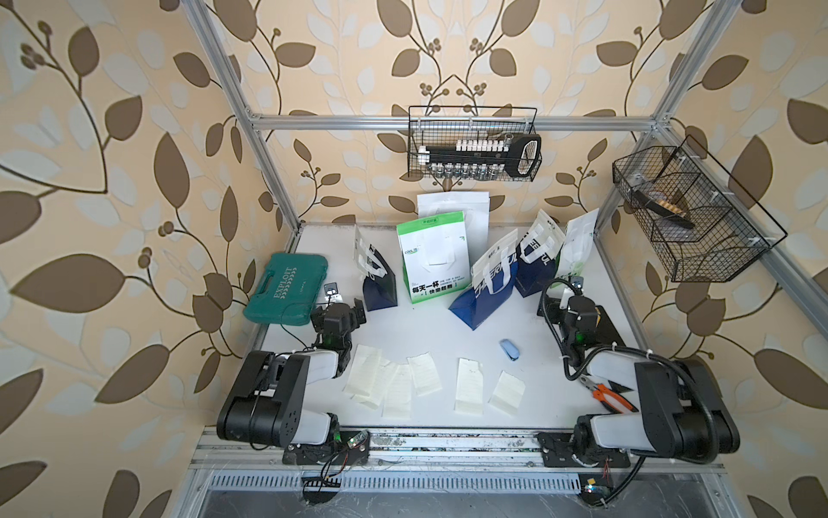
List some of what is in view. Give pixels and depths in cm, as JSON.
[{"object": "object in right basket", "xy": [659, 203], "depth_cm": 76.0}]
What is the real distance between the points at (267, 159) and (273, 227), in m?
0.244
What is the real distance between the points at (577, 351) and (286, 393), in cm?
57.7
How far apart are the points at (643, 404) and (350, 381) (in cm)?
67.0
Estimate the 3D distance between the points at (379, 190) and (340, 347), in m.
0.614
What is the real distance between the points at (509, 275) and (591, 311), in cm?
27.5
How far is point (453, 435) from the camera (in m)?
0.782
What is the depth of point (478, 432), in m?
0.785
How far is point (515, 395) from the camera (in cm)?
83.5
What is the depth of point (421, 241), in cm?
90.8
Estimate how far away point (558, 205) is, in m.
1.192
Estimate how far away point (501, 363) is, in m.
0.890
